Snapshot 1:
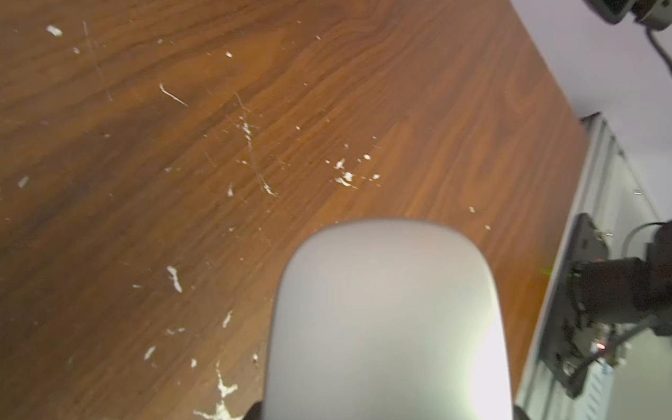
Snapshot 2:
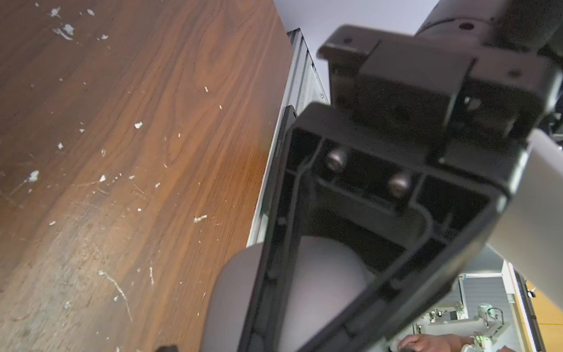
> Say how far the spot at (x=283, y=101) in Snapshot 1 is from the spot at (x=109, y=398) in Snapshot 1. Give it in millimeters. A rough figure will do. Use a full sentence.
Going straight from the spot at (x=283, y=101) in Snapshot 1 to the spot at (x=109, y=398) in Snapshot 1 covers 173 mm.
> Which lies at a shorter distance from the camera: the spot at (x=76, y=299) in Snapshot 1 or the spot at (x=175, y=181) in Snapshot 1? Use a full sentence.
Comparing the spot at (x=76, y=299) in Snapshot 1 with the spot at (x=175, y=181) in Snapshot 1, the nearer to the camera is the spot at (x=76, y=299) in Snapshot 1.
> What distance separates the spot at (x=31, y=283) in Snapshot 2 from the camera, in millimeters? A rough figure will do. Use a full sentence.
The depth of the spot at (x=31, y=283) in Snapshot 2 is 154 mm.
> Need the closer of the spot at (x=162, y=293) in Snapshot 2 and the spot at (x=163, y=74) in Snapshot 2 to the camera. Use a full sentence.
Of the two, the spot at (x=162, y=293) in Snapshot 2 and the spot at (x=163, y=74) in Snapshot 2, the one nearest the camera is the spot at (x=162, y=293) in Snapshot 2.
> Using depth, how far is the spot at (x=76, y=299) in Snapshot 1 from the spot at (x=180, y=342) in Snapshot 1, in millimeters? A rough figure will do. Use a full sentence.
The spot at (x=76, y=299) in Snapshot 1 and the spot at (x=180, y=342) in Snapshot 1 are 48 mm apart.
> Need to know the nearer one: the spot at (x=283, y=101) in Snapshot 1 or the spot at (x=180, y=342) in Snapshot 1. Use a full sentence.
Measured from the camera, the closer of the spot at (x=283, y=101) in Snapshot 1 and the spot at (x=180, y=342) in Snapshot 1 is the spot at (x=180, y=342) in Snapshot 1.
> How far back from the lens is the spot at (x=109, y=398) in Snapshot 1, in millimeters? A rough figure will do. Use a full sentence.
The photo places the spot at (x=109, y=398) in Snapshot 1 at a depth of 174 mm.
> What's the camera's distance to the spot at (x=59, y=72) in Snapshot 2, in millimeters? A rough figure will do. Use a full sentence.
From where the picture was taken, the spot at (x=59, y=72) in Snapshot 2 is about 194 mm away.
